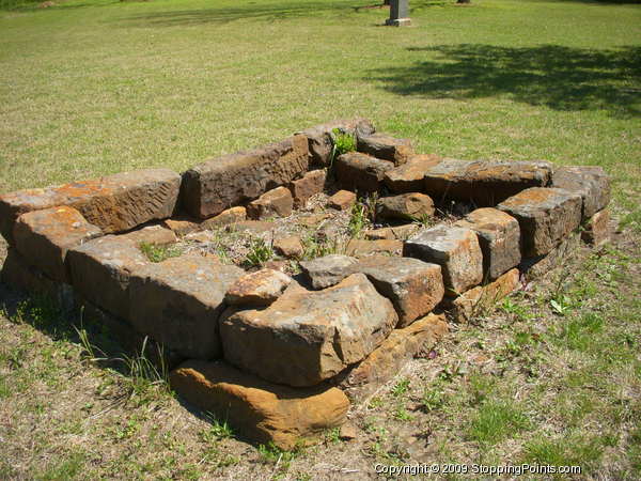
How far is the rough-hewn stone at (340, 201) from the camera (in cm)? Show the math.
Edges: (327, 200), (356, 200)
Physical size ≈ 30.7 cm
Size in the image = 356 − 327 = 29 px
Focal length ≈ 590 px
Distance = focal length × physical size / size in the image = 590 × 30.7 / 29 = 624.6 cm
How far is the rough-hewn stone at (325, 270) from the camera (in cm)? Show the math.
Edges: (305, 276), (358, 262)
Physical size ≈ 36.4 cm
Size in the image = √((358 − 305)² + (276 − 262)²) = 55 px
Distance = focal length × physical size / size in the image = 590 × 36.4 / 55 = 390.5 cm
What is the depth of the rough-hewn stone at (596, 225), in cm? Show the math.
Edges: (597, 212), (597, 245)
Physical size ≈ 30.2 cm
Size in the image = 245 − 212 = 33 px
Distance = focal length × physical size / size in the image = 590 × 30.2 / 33 = 539.9 cm
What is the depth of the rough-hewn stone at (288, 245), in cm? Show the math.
Edges: (273, 247), (303, 247)
Physical size ≈ 26.1 cm
Size in the image = 303 − 273 = 30 px
Distance = focal length × physical size / size in the image = 590 × 26.1 / 30 = 513.3 cm
